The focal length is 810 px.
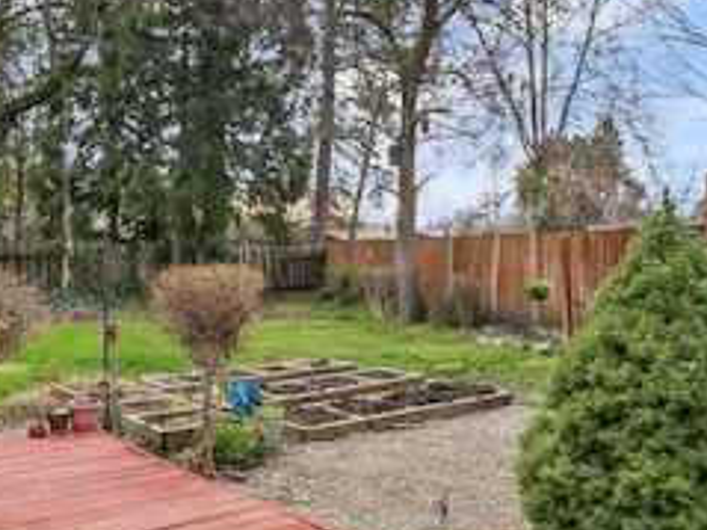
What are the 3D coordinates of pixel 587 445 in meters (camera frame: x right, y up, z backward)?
(0.70, -0.55, -2.51)

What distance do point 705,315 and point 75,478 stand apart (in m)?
3.27

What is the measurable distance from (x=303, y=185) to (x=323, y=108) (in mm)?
2142

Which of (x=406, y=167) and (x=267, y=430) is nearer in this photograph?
(x=267, y=430)

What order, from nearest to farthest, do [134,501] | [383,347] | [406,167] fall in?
[134,501]
[383,347]
[406,167]

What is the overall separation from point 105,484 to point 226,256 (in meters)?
14.5

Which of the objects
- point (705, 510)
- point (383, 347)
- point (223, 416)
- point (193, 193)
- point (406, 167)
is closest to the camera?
point (705, 510)

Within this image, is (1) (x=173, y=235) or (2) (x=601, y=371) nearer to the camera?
(2) (x=601, y=371)

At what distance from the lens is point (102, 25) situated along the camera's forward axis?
57.1 ft

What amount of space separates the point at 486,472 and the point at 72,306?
11321 mm

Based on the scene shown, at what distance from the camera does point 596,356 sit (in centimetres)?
260

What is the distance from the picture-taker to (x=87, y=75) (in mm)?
17931

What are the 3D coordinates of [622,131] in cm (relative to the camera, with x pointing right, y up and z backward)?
(566, 282, -1771)

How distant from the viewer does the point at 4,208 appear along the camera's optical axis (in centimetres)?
2507

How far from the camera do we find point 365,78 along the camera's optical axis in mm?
19565

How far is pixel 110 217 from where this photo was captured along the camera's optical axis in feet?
62.7

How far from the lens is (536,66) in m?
17.6

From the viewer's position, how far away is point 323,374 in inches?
338

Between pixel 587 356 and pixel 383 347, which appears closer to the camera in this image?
pixel 587 356

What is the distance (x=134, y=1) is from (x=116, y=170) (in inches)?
145

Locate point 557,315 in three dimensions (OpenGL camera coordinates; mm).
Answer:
(2945, -740, -12085)

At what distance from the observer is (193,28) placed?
59.5ft

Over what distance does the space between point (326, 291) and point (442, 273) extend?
13.6ft
